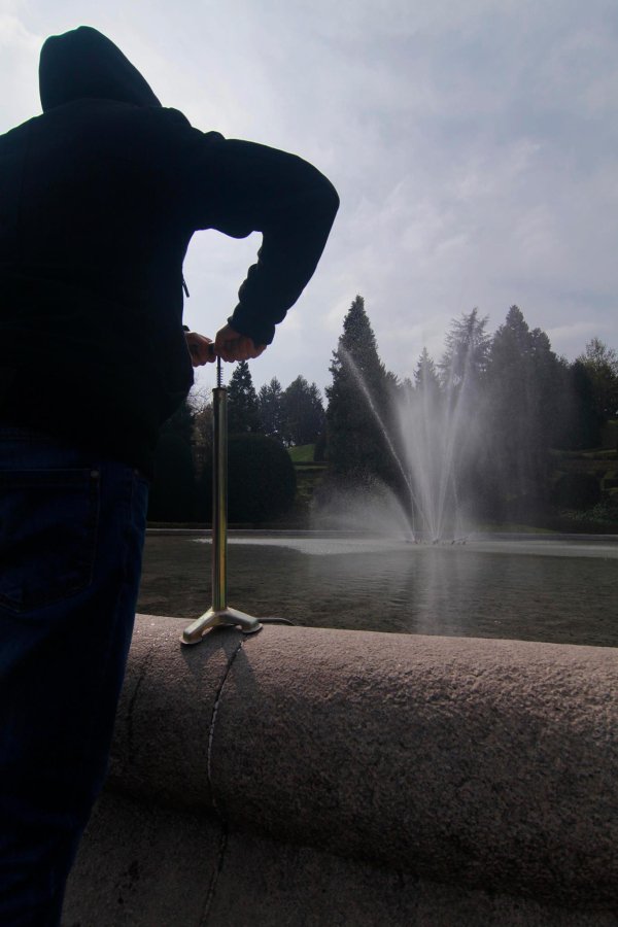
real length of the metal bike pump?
0.62 metres

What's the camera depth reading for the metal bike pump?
1.67 metres

